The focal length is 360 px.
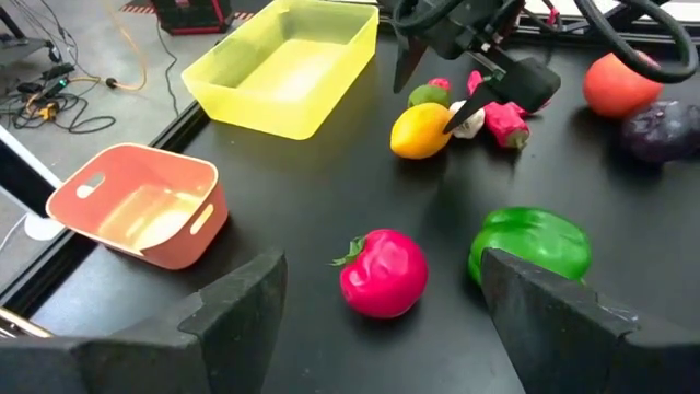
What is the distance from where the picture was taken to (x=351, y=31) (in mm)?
572

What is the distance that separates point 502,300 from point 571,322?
25 millimetres

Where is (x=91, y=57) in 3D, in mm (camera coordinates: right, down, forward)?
(-1899, -1036, 2540)

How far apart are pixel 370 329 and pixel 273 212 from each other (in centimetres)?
16.2

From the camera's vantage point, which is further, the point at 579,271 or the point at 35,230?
the point at 35,230

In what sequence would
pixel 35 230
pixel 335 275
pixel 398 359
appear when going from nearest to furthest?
1. pixel 398 359
2. pixel 335 275
3. pixel 35 230

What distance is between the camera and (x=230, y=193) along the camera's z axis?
0.403 meters

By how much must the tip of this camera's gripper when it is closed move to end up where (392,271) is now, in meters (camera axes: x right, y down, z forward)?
(0.018, 0.032, 0.145)

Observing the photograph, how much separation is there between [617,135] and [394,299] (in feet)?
1.129

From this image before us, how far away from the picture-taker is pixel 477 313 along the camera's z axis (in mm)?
291

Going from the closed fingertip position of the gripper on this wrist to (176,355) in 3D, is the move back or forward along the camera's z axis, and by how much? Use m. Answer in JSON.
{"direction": "back", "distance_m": 0.058}

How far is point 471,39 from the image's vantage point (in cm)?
26.2

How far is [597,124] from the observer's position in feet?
1.372

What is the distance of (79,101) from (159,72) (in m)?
0.497

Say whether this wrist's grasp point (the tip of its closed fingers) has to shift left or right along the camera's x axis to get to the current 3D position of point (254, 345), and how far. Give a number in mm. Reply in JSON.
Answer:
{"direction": "left", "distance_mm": 32}

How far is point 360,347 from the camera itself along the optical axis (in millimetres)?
283

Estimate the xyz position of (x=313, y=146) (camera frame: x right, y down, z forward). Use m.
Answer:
(-0.049, -0.067, 0.441)

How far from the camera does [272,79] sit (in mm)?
550

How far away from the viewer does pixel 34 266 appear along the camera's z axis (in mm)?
343

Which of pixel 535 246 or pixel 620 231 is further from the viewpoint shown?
pixel 620 231

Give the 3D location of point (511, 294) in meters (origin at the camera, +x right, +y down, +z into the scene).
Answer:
(0.039, 0.023, 0.087)

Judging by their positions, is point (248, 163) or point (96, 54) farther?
point (96, 54)

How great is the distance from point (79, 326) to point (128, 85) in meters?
2.406

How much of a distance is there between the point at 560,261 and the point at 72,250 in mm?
449

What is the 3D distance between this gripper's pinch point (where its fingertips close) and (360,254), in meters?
0.161

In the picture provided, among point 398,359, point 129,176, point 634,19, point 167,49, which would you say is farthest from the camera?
point 167,49

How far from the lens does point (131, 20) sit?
289.6 cm
